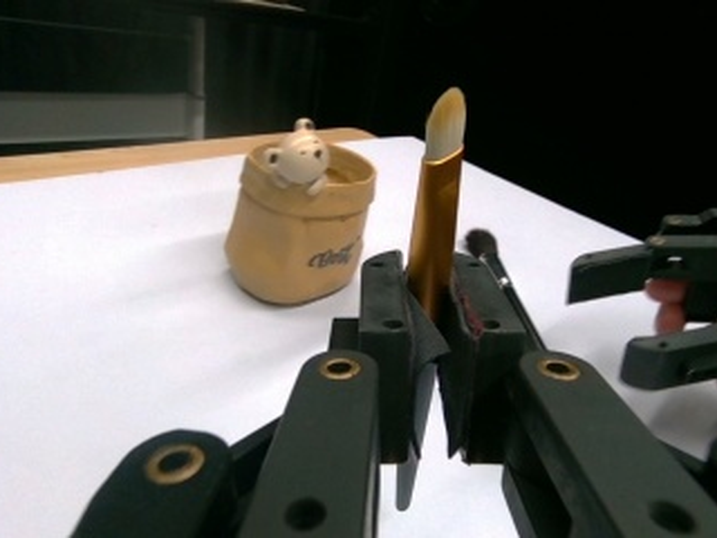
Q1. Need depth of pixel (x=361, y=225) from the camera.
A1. 29.3 cm.

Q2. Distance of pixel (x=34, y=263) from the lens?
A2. 28.2 cm.

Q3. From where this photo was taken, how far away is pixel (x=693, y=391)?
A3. 29.1 cm.

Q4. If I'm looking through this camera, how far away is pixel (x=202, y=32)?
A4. 161.2 cm.

